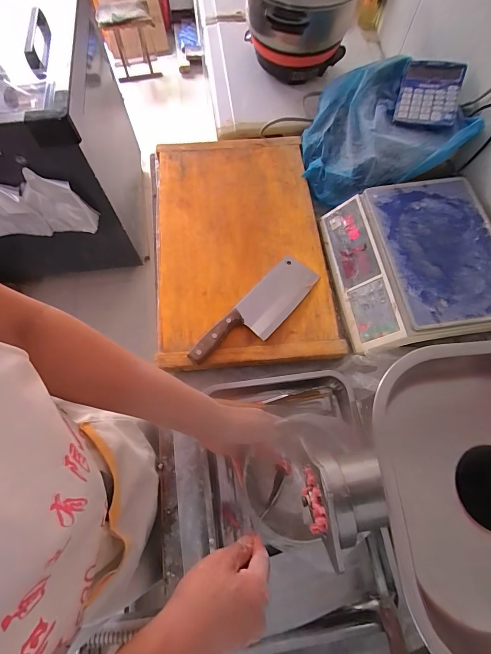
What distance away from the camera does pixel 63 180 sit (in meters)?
1.02

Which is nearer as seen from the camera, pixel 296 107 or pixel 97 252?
pixel 296 107

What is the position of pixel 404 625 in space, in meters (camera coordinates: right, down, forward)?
(0.242, 0.455, 0.481)

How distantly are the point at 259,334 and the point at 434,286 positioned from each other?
33.7 centimetres

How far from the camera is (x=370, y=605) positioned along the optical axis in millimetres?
490

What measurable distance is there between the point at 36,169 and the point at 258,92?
0.74 m

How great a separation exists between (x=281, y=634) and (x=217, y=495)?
206 mm

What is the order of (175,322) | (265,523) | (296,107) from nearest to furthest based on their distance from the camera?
(265,523)
(175,322)
(296,107)

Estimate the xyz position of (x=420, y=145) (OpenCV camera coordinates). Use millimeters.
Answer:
(366, -379, 659)

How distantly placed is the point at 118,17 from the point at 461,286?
95.97 inches

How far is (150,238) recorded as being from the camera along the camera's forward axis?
189.8cm

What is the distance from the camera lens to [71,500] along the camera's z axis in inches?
10.40

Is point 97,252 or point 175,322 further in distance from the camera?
point 97,252

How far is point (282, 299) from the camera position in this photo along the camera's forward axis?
2.110 ft

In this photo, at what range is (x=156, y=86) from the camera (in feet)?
7.27

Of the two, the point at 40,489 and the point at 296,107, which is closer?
the point at 40,489

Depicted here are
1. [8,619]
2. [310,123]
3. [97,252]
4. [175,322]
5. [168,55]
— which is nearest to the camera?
[8,619]

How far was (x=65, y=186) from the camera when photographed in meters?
1.04

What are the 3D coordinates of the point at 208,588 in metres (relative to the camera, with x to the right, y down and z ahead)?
(-0.035, 0.248, 0.300)

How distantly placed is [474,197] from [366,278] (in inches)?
11.65

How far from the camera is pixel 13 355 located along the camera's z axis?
23.5 centimetres

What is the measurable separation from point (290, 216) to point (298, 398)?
413 mm

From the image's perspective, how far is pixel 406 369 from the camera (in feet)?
0.71
